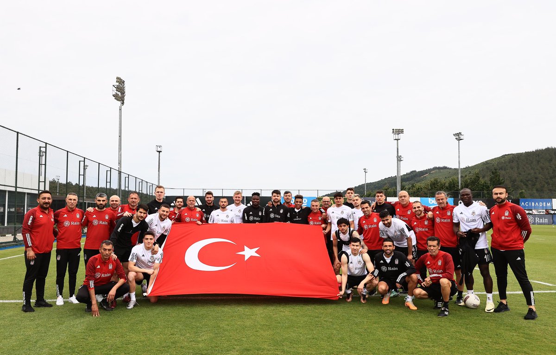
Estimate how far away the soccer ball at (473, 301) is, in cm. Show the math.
Edge pixels: (463, 301), (480, 301)
Physical size: about 26.2 cm
Size in the image = 480 - 463 = 17 px
Focal length: about 370 px
Depth = focal length * physical size / size in the image = 370 * 26.2 / 17 = 570.2 cm
